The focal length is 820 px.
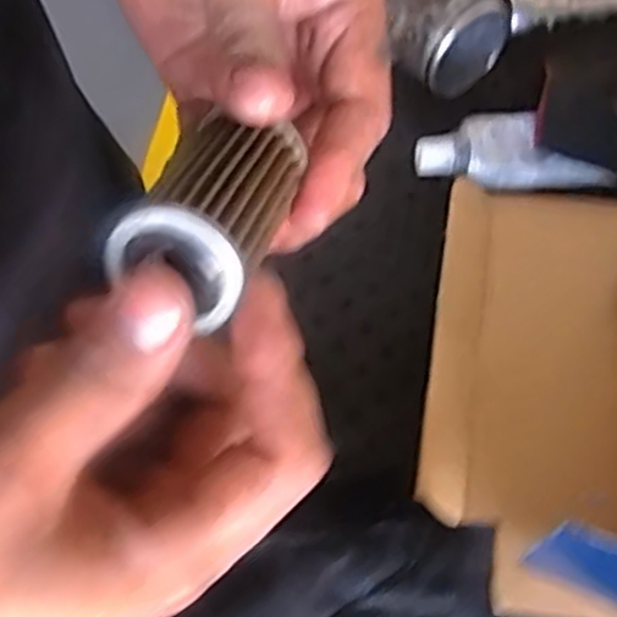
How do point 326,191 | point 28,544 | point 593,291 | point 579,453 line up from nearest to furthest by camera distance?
1. point 28,544
2. point 326,191
3. point 579,453
4. point 593,291

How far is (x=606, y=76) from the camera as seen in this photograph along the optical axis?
42.0 centimetres

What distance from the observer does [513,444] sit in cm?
33.8

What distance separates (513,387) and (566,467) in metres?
0.04

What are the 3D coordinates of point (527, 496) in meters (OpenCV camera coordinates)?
(0.086, 0.075, 0.324)

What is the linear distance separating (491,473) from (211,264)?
0.18m

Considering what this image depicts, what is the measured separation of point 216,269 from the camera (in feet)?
0.67

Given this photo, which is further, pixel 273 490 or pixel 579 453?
pixel 579 453

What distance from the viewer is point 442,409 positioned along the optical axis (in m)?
0.34

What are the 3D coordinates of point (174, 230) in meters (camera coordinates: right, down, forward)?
(-0.033, -0.018, 0.201)

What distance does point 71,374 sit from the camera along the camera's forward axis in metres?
0.18

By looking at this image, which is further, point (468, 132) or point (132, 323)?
point (468, 132)

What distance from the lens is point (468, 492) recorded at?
0.33 metres

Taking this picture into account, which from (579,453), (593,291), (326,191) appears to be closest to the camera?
(326,191)

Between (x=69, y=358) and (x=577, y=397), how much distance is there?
0.24m

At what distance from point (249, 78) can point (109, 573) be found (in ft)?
0.45

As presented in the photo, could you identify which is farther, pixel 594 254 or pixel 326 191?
pixel 594 254

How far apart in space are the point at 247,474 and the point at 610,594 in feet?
0.61

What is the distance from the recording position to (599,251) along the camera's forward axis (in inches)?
15.23

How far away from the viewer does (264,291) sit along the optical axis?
206 mm

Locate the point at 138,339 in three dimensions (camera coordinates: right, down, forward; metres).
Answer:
(-0.039, 0.007, 0.187)

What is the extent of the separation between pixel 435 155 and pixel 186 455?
237 mm

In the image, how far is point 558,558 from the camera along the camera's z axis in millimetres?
309
